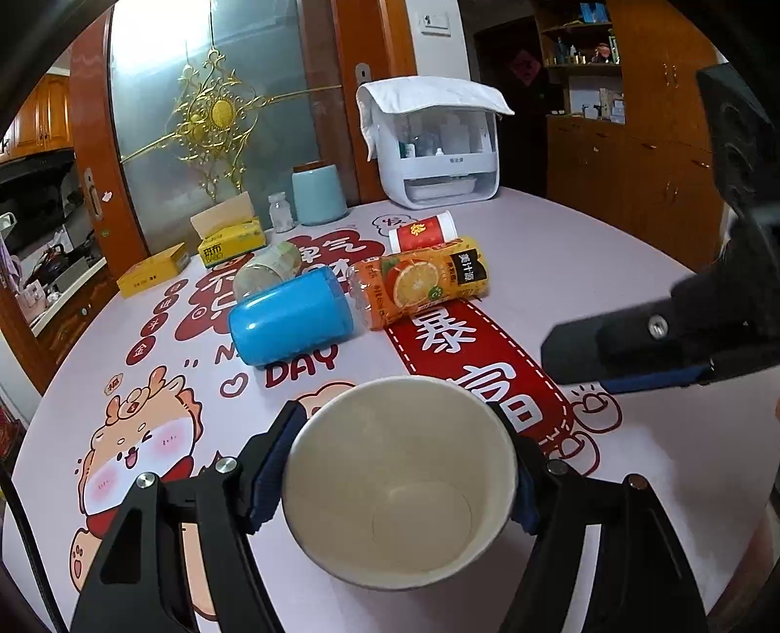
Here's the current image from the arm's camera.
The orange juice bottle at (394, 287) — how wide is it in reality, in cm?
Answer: Around 5.5 cm, I'd say.
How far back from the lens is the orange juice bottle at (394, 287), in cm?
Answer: It's about 24.8 cm away.
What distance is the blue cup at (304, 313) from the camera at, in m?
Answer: Roughly 0.236 m from the viewpoint.
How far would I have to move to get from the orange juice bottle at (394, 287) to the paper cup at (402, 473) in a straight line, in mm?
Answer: It's about 167 mm.
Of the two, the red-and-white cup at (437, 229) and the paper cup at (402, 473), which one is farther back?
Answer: It's the red-and-white cup.
